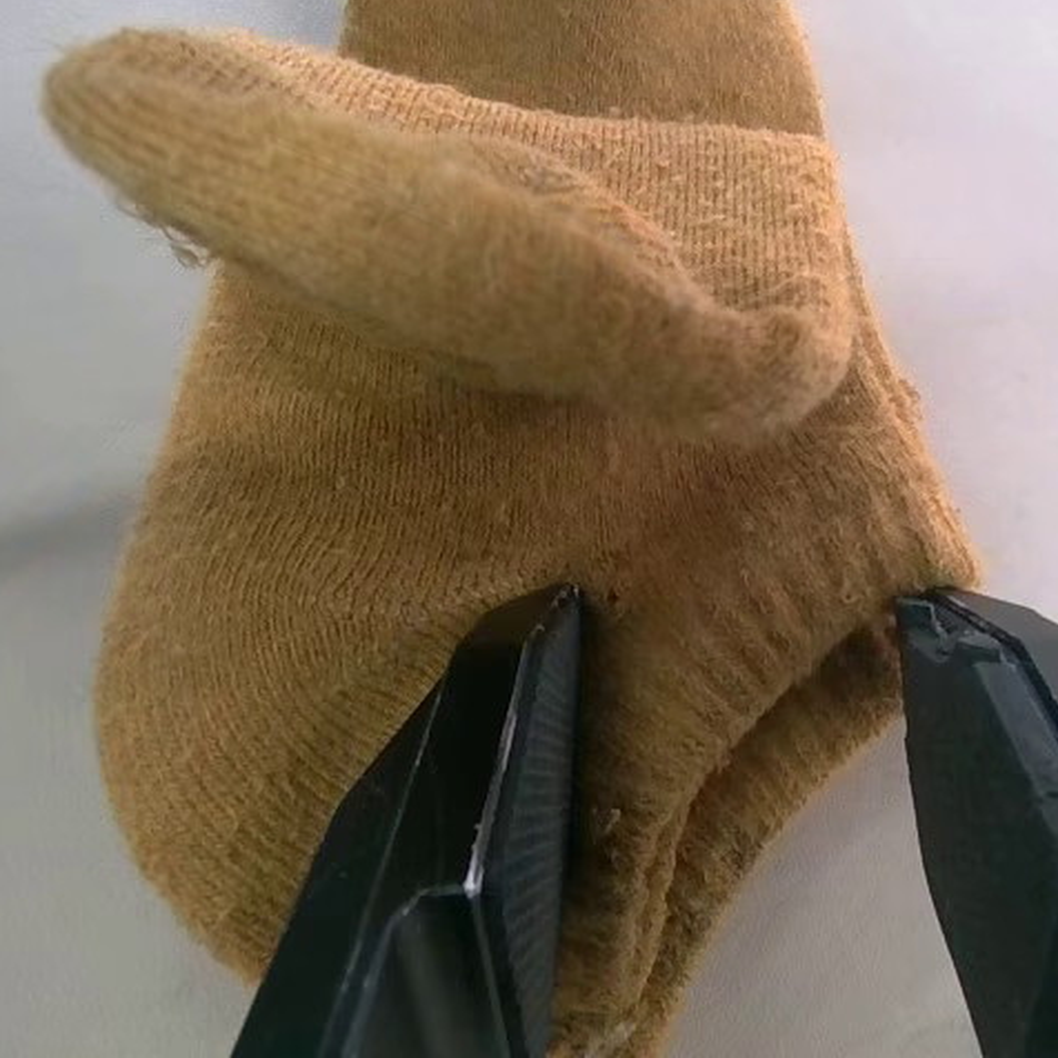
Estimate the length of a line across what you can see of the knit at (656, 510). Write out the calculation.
Real size: about 8.9 cm
Edges: (128, 557), (943, 486)
Apparent size = sqrt((943 - 128)^2 + (557 - 486)^2) = 818 px
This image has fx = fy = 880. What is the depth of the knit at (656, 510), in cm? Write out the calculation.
Distance from the camera = focal length * real size / apparent size = 880 * 8.9 / 818 = 9.6 cm
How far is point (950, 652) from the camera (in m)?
0.078
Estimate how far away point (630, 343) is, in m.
0.079
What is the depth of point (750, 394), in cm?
8.5
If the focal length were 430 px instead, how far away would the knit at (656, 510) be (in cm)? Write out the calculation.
Distance from the camera = focal length * real size / apparent size = 430 * 8.9 / 818 = 4.7 cm
